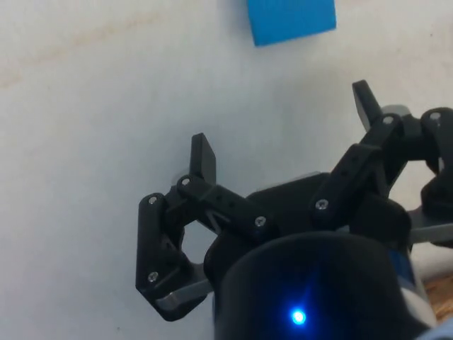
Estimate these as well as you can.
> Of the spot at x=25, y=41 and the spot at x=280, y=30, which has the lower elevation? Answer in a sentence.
Of the spot at x=25, y=41 and the spot at x=280, y=30, the spot at x=25, y=41 is lower.
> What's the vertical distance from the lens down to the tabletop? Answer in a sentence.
The lens's height over the tabletop is 30.9 cm.
